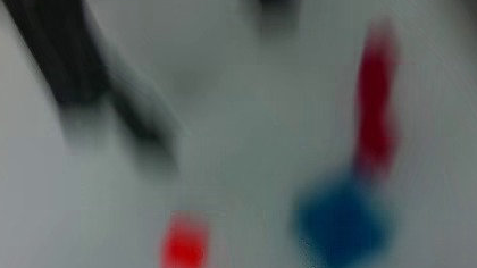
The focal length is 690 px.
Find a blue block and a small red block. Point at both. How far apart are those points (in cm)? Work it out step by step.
Blue block: pixel (343, 231), depth ~ 31.2 cm
Small red block: pixel (186, 237), depth ~ 31.8 cm
Gap in the image plane ~ 7.2 cm
Depth gap = 31.8 - 31.2 = 0.6 cm
Straight-line distance = sqrt(gap in the image plane**2 + depth gap**2) = sqrt(7.2**2 + 0.6**2) = 7.2 cm
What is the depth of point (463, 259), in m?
0.31
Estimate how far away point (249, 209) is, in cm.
32.0
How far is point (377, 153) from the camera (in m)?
0.32
